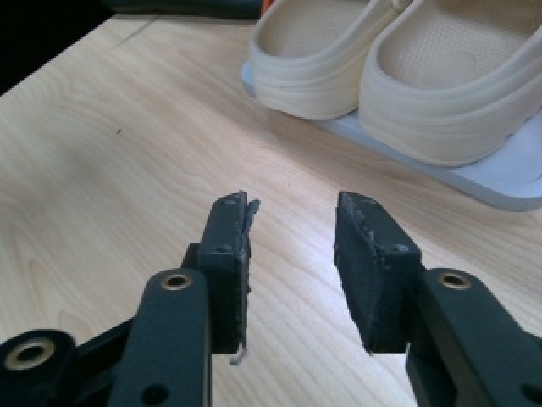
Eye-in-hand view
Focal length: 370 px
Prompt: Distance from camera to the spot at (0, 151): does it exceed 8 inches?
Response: yep

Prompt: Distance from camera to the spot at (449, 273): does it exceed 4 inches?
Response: nope

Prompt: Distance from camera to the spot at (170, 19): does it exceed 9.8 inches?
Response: yep

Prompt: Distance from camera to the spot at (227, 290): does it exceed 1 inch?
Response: yep

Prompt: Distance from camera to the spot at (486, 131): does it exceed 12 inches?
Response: nope

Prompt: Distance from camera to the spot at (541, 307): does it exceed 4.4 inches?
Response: yep

